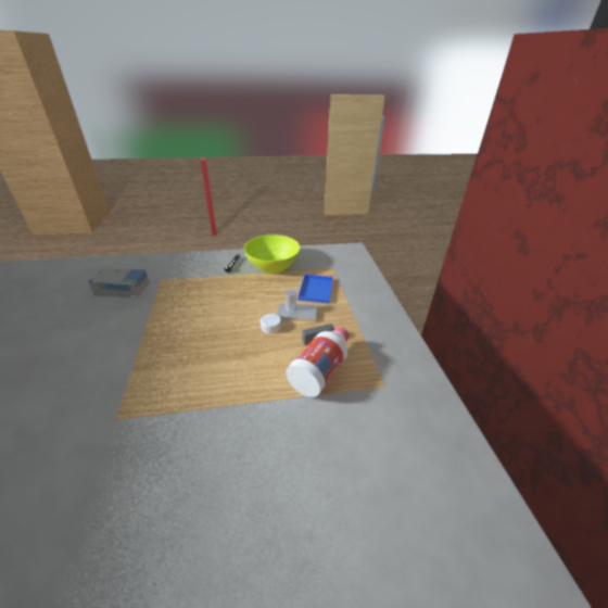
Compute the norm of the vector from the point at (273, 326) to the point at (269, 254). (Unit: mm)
296 millimetres

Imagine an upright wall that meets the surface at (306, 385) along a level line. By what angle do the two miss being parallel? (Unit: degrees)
0°

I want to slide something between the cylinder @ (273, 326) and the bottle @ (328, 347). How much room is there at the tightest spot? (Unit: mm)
89 millimetres

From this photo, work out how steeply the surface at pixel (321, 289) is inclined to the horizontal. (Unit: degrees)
0°

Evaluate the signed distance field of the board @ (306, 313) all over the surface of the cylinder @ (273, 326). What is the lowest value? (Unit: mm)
7 millimetres

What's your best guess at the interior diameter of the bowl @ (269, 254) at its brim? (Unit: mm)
132 millimetres

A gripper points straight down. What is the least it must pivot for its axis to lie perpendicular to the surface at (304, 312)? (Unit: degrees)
2°

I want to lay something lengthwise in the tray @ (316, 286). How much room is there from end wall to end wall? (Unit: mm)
91 millimetres

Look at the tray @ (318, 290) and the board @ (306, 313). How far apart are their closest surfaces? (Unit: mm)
23 millimetres

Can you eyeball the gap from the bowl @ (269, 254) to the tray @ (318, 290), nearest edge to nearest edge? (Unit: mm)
41 millimetres

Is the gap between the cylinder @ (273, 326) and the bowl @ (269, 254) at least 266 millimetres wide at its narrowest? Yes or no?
no

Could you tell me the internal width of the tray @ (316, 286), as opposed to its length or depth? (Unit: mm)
65 millimetres

